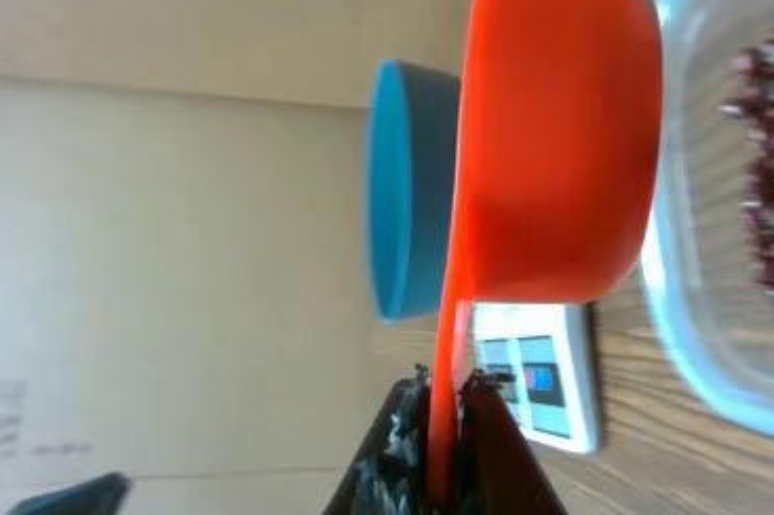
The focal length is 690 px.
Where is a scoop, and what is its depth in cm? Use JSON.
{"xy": [559, 98], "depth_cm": 9.3}
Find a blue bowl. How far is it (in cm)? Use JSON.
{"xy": [414, 108], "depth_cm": 37.1}
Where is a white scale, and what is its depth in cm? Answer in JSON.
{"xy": [532, 338], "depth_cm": 40.5}
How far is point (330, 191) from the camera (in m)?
1.23
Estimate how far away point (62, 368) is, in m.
1.10
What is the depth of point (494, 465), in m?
0.07
